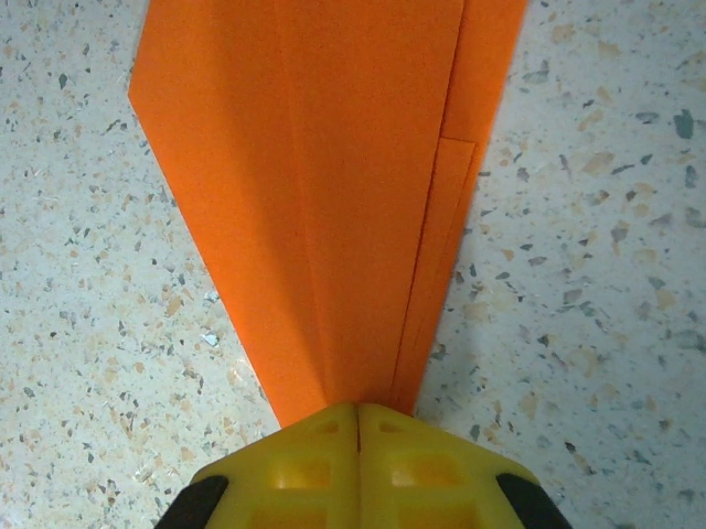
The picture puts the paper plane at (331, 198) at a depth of 9 centimetres.
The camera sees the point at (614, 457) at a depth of 8 centimetres.
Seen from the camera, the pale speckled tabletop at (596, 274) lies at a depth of 8 centimetres.
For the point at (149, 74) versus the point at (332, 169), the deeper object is the point at (149, 74).
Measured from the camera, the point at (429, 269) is 9 centimetres away.
